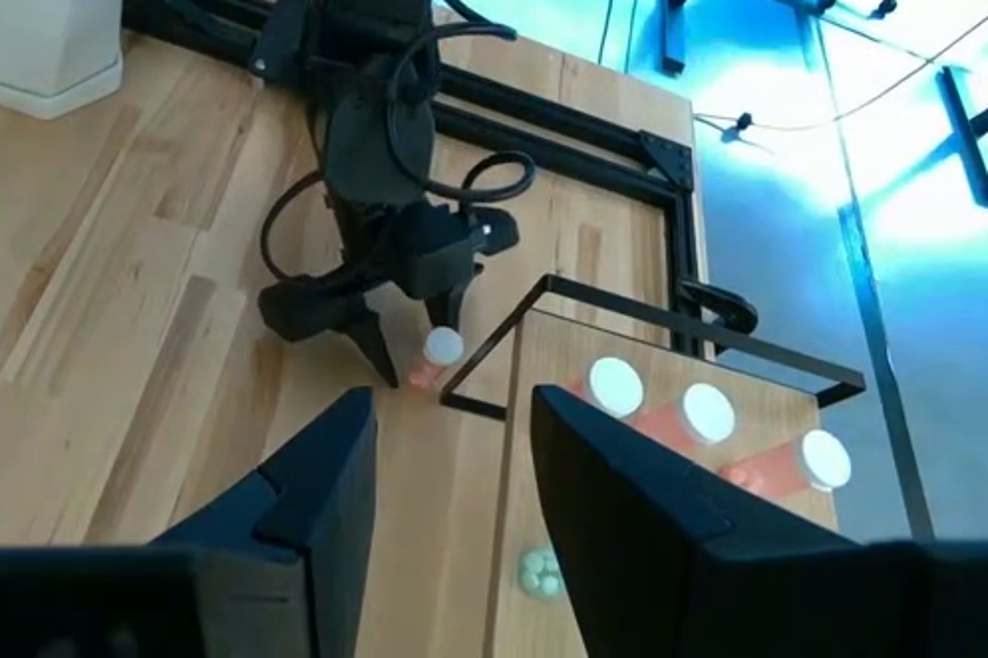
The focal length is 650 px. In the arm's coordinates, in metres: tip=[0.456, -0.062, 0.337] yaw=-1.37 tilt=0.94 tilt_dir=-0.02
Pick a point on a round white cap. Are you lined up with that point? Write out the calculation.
Round white cap: at (823, 458)
Going straight down, the gripper lands at: (263, 612)
Error right in the image ~ 0.233 m
Error up in the image ~ 0.052 m
Image right, in the arm's axes = (cos(yaw), sin(yaw)) = (cos(-1.37), sin(-1.37)) = (0.199, -0.980)
Image up, in the arm's axes = (-sin(yaw), cos(yaw)) = (0.980, 0.199)
Move = error right * image right + error up * image up = 0.233 * (0.199, -0.980) + 0.052 * (0.980, 0.199) = (0.097, -0.218) m
New position = tip + move = (0.456, -0.062) + (0.097, -0.218) = (0.553, -0.280) m
Length of the move = sqrt(0.097**2 + (-0.218)**2) = 0.239 m
Lined up (within 0.02 m)? 0.239 >= 0.02, so no
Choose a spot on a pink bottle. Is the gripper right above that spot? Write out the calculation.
Pink bottle: at (688, 426)
Going straight down, the gripper lands at: (263, 612)
Error right in the image ~ 0.165 m
Error up in the image ~ 0.063 m
Image right, in the arm's axes = (cos(yaw), sin(yaw)) = (cos(-1.37), sin(-1.37)) = (0.199, -0.980)
Image up, in the arm's axes = (-sin(yaw), cos(yaw)) = (0.980, 0.199)
Move = error right * image right + error up * image up = 0.165 * (0.199, -0.980) + 0.063 * (0.980, 0.199) = (0.095, -0.149) m
New position = tip + move = (0.456, -0.062) + (0.095, -0.149) = (0.551, -0.211) m
Length of the move = sqrt(0.095**2 + (-0.149)**2) = 0.177 m
Lined up (within 0.02 m)? 0.177 >= 0.02, so no
